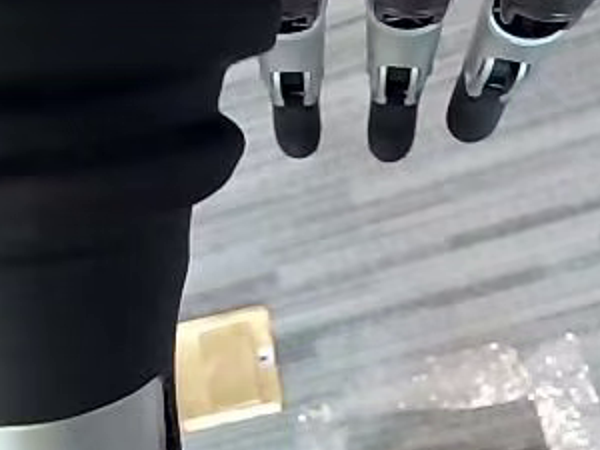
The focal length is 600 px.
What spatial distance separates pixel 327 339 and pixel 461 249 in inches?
6.19

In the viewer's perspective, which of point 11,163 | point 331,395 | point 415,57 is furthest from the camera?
point 331,395

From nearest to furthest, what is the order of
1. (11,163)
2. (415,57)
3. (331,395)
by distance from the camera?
(11,163)
(415,57)
(331,395)

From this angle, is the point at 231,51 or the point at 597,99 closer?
the point at 231,51

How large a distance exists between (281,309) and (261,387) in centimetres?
8.6

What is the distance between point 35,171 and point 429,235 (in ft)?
1.867

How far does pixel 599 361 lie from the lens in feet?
1.724

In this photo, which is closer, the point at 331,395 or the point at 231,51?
the point at 231,51

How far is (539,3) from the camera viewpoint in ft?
0.410

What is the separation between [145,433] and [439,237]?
551 millimetres

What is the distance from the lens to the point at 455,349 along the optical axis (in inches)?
22.28

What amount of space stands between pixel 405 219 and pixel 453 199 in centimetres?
5.0

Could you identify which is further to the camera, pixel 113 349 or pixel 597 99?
pixel 597 99

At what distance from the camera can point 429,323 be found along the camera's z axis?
57.5cm

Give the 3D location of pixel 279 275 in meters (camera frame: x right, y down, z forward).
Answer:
(-0.022, 0.051, 0.615)

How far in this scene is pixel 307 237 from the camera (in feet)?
2.043

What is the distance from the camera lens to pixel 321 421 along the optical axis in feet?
1.927

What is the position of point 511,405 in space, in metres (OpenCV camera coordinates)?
(0.193, 0.164, 0.537)

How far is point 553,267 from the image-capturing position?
55.7 centimetres

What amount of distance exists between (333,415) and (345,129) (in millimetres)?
295

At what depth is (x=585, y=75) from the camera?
1.975 ft

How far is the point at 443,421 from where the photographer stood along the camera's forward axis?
0.546m

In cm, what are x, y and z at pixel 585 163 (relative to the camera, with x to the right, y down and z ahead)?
(26.7, -5.7, 57.8)
